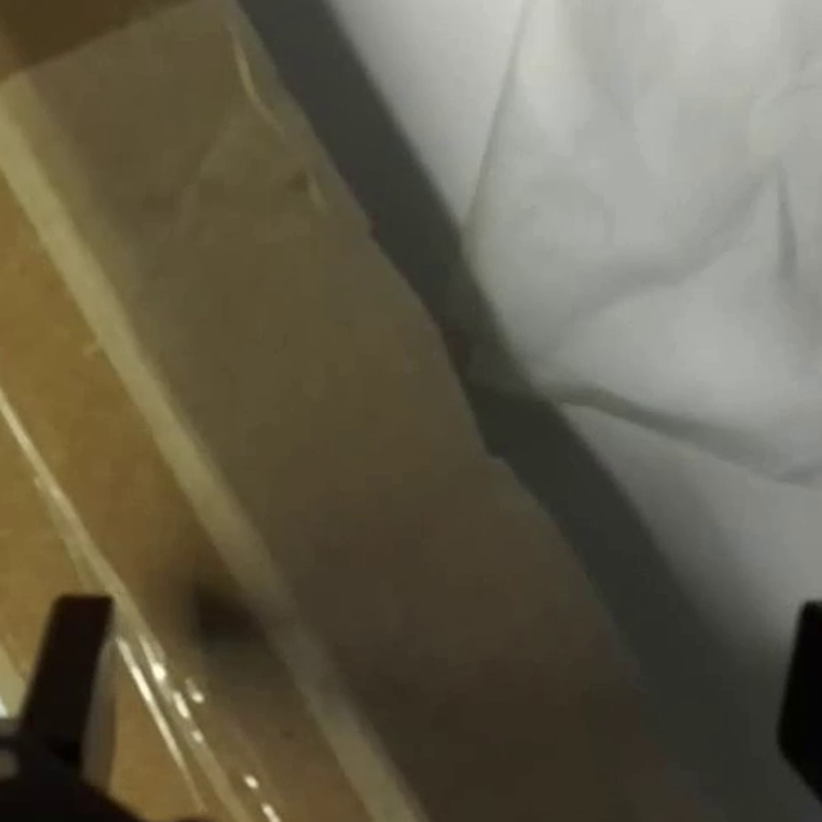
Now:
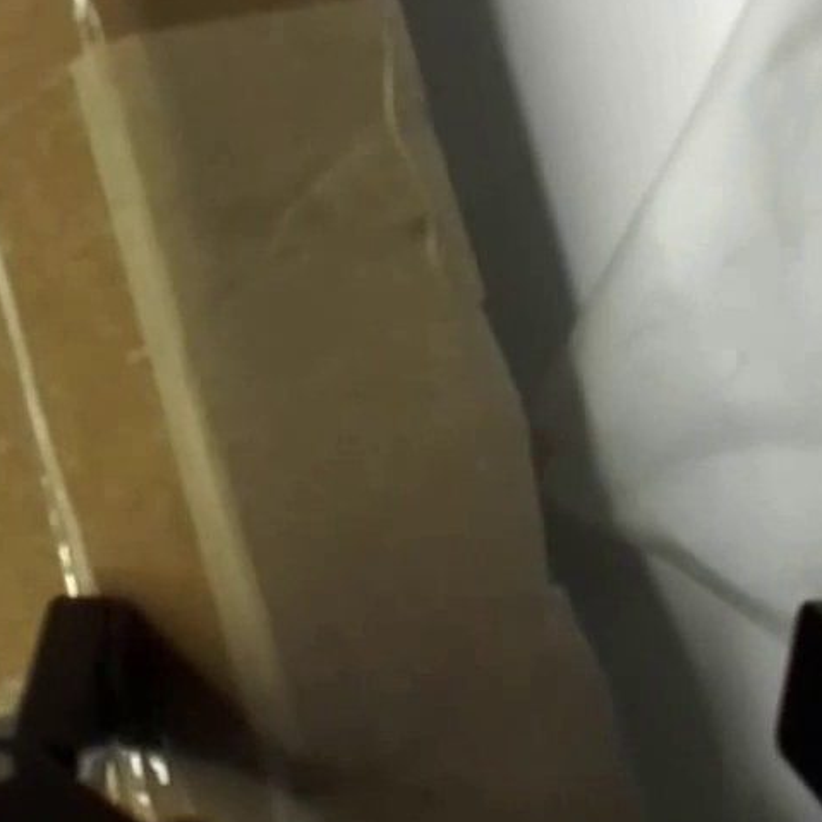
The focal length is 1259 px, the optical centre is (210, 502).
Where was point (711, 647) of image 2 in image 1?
[644, 467]
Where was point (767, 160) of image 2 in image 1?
[587, 56]
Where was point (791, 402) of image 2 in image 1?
[657, 246]
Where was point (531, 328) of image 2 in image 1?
[427, 244]
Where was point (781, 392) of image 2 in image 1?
[646, 240]
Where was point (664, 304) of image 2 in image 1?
[535, 194]
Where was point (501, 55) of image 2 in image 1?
[345, 22]
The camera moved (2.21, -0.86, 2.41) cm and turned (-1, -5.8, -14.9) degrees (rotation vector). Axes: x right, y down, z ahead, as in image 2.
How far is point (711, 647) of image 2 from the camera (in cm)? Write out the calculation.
In image 1: (644, 467)
Lens distortion: small
Corrected for the turn = (644, 467) rotated by (1, 5.8, 14.9) degrees = (788, 578)
Parallax in x = 788 - 711 = 77 px
Pixels from centre = 788 - 210 = 578 px
Depth = (focal length × move right - pixels from centre × move ahead) / parallax = (1259 × 2.21 - 578 × 2.41) / 77 = (2782.39 - 1392.98) / 77 = 1389.41 / 77 = 18.0 cm
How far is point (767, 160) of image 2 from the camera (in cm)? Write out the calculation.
In image 1: (587, 56)
Lens distortion: small
Corrected for the turn = (587, 56) rotated by (1, 5.8, 14.9) degrees = (844, 147)
Parallax in x = 844 - 767 = 77 px
Pixels from centre = 844 - 210 = 634 px
Depth = (focal length × move right - pixels from centre × move ahead) / parallax = (1259 × 2.21 - 634 × 2.41) / 77 = (2782.39 - 1527.94) / 77 = 1254.45 / 77 = 16.3 cm
